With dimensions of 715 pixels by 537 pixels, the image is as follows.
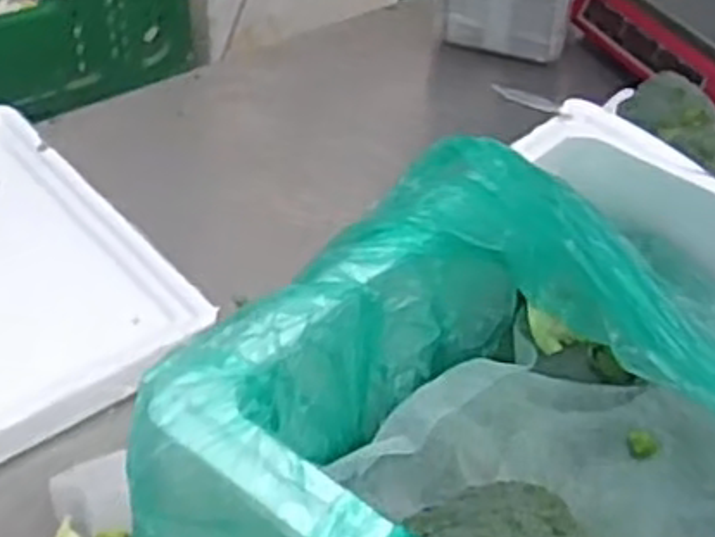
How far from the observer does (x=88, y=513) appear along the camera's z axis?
781mm

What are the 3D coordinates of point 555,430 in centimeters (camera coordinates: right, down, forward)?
(13.1, 10.7, 70.9)

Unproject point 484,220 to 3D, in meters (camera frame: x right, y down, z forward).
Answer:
(0.080, -0.030, 0.665)

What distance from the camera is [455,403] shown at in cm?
69.9

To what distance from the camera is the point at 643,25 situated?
51.26 inches

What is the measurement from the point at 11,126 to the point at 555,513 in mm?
768

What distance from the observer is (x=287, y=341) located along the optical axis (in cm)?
58.8

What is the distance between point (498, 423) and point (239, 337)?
0.198 meters

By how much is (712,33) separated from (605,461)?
0.726 meters

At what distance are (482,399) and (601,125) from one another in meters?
0.223

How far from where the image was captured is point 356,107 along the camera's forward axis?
1397mm

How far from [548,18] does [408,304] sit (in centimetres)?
72.7

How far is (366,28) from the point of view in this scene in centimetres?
139.5

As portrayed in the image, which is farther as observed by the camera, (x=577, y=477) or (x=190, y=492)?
(x=577, y=477)

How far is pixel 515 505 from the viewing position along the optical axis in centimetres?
55.3

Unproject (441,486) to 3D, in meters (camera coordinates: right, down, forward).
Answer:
(0.052, 0.133, 0.670)

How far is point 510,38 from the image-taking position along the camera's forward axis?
4.224 ft

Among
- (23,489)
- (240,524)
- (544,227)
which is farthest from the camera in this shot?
(23,489)

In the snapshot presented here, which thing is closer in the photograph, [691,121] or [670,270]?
[670,270]

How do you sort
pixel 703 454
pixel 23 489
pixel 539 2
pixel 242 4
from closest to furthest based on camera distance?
pixel 703 454, pixel 23 489, pixel 539 2, pixel 242 4

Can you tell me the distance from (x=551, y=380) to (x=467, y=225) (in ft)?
0.461

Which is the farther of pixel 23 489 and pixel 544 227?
pixel 23 489

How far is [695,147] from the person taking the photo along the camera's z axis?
3.363 ft
